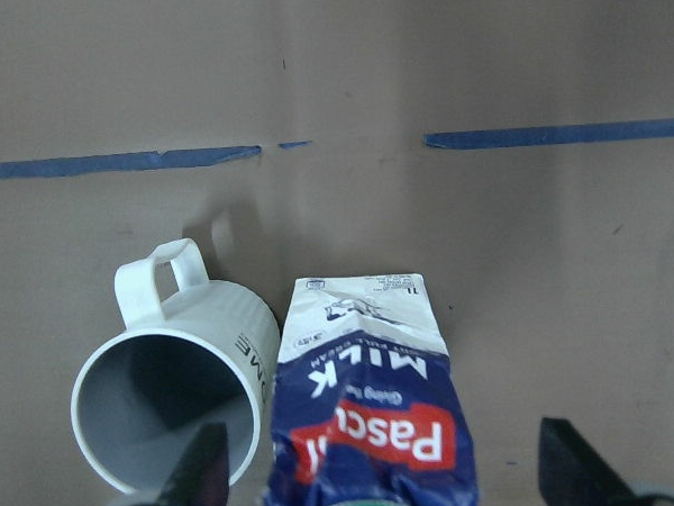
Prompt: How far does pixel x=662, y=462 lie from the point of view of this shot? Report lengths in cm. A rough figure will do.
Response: about 34 cm

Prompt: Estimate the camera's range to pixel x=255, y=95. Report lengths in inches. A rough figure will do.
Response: about 11 in

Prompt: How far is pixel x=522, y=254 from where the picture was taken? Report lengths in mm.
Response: about 307 mm

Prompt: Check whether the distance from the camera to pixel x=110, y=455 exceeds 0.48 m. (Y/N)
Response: N

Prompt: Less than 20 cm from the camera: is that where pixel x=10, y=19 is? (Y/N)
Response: N

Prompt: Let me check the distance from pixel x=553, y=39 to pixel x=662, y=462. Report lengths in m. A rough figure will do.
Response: about 0.27 m

